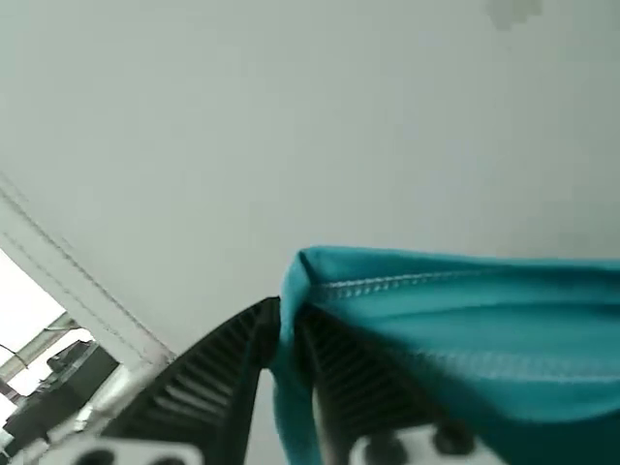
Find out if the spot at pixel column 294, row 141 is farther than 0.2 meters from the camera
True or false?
True.

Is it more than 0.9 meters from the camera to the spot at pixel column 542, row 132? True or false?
False.

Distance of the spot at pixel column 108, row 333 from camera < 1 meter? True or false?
True.

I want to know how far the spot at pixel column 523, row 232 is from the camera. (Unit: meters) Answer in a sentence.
I'd say 0.496 meters.

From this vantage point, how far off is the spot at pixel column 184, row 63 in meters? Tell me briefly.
Roughly 0.466 meters from the viewpoint.

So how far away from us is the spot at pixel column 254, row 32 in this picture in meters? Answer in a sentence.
I'd estimate 0.455 meters.

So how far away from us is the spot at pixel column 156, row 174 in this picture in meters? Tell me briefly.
Depth: 0.499 meters.

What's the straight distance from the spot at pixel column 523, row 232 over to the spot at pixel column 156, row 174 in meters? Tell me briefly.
Approximately 0.421 meters.

